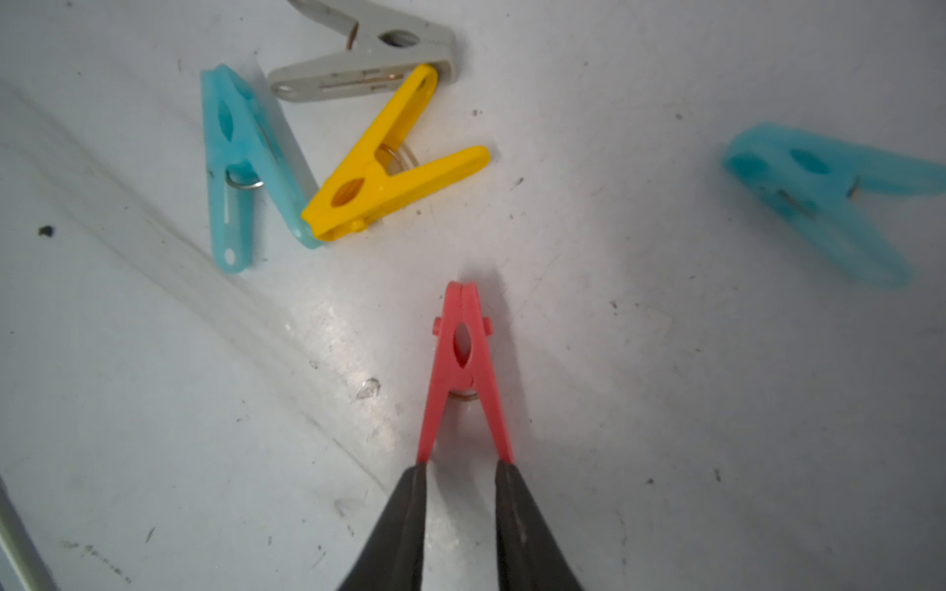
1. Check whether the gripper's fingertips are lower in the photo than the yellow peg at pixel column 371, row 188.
Yes.
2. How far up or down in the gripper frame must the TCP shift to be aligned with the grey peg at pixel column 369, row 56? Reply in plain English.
About 0.10 meters up.
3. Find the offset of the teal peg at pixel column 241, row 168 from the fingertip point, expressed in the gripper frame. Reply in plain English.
0.07 meters left, 0.07 meters up and 0.05 meters forward, relative to the hand.
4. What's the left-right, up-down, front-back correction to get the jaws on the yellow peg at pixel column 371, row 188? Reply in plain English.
Head 0.03 meters left, 0.07 meters up and 0.04 meters forward.
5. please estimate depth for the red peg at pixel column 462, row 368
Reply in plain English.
0.10 meters.
